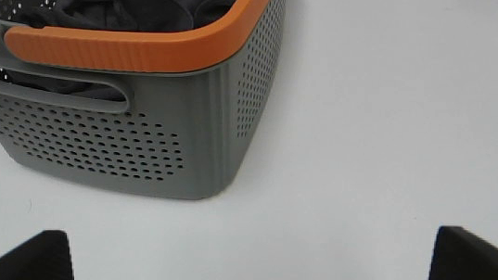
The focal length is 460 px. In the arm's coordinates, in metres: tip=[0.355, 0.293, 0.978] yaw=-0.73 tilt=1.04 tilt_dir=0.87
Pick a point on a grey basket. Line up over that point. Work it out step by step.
Grey basket: pixel (143, 51)
Where the gripper would land: below the image
Gap right in the image ≈ -0.065 m
Gap up in the image ≈ 0.159 m
Image right, in the arm's axes = (cos(yaw), sin(yaw)) = (cos(-0.73), sin(-0.73)) = (0.745, -0.667)
Image up, in the arm's axes = (-sin(yaw), cos(yaw)) = (0.667, 0.745)
Move = gap right * image right + gap up * image up = -0.065 * (0.745, -0.667) + 0.159 * (0.667, 0.745) = (0.058, 0.162) m
Goal = tip + move = (0.355, 0.293) + (0.058, 0.162) = (0.413, 0.455) m
Length of the move = sqrt(0.058^2 + 0.162^2) = 0.172 m
Lined up before the move (within 0.02 m)? 0.172 >= 0.02, so no
